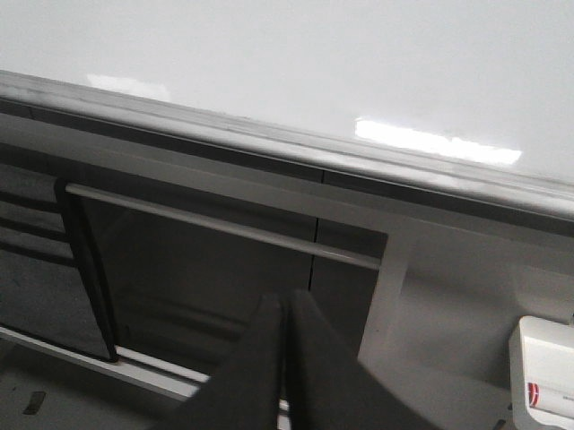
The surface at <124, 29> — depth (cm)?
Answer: 29.9
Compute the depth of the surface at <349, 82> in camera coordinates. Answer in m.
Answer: 0.267
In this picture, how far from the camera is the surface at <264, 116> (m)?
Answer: 0.281
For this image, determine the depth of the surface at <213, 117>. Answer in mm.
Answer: 288
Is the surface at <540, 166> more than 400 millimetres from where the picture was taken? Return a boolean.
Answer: false
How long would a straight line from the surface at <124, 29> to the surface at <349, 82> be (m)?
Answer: 0.158
